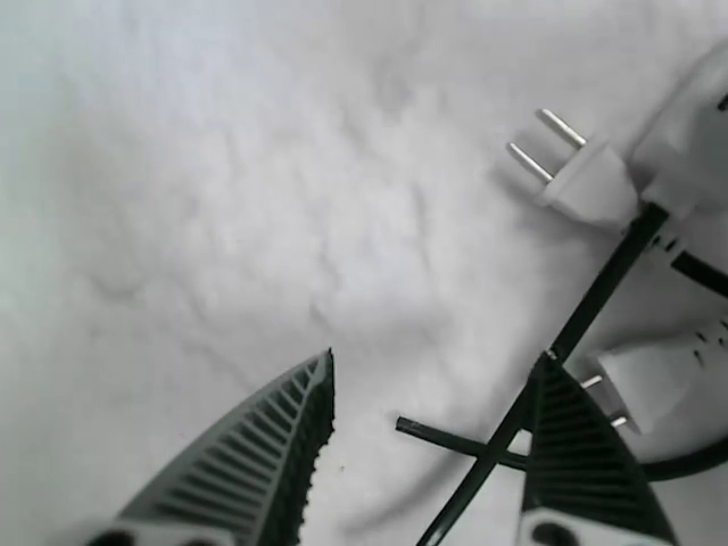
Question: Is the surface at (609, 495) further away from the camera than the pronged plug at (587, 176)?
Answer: Nope.

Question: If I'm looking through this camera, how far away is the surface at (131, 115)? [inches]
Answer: 5.8 inches.

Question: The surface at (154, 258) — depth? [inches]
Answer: 5.9 inches.

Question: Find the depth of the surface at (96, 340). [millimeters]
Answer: 153 millimeters.

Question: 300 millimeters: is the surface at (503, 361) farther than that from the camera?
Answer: Nope.

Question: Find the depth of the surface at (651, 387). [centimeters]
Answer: 11.7 centimeters.

